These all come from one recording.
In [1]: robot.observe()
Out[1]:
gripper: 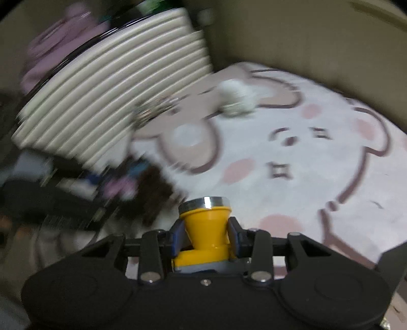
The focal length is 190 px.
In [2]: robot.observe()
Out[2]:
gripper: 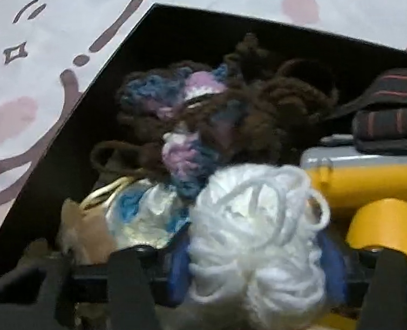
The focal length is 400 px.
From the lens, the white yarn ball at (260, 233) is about twelve centimetres away.
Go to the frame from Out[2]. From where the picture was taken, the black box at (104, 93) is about nineteen centimetres away.
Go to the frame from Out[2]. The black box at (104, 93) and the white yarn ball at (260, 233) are eleven centimetres apart.
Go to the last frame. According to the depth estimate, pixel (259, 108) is seventeen centimetres from the camera.
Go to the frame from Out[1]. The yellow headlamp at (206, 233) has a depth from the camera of twelve centimetres.
